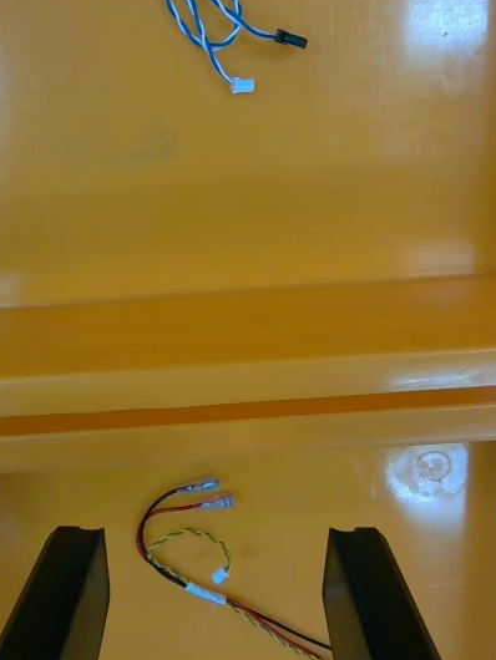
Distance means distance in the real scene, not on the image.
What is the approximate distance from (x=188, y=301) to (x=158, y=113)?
79 mm

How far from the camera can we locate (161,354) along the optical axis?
17.3 centimetres

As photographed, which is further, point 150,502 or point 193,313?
point 150,502

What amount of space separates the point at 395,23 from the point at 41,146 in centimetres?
14.8

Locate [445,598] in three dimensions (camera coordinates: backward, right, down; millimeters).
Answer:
(-297, 114, 155)

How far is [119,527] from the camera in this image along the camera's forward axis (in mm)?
267

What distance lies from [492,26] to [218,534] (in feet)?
0.874

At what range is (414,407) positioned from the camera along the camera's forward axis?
0.177 m

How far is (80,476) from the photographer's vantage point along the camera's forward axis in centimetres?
25.4

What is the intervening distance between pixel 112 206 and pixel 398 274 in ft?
0.422

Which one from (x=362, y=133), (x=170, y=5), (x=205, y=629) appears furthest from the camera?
(x=205, y=629)

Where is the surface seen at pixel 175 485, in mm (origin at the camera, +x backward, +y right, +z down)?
(-258, -38, 80)

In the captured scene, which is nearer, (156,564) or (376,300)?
(376,300)

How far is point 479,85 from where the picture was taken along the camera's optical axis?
19.4 centimetres

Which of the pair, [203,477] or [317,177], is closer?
[317,177]

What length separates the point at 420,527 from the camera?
0.907 ft

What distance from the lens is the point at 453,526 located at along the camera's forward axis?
10.94 inches

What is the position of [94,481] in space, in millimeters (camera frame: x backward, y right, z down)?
(-255, -80, 79)

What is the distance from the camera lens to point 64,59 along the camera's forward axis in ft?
0.595

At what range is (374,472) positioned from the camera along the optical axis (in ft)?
0.857

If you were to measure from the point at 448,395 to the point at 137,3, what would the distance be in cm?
18.4

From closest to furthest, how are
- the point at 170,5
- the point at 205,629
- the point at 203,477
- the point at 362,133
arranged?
the point at 170,5
the point at 362,133
the point at 203,477
the point at 205,629

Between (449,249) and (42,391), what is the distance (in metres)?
0.176
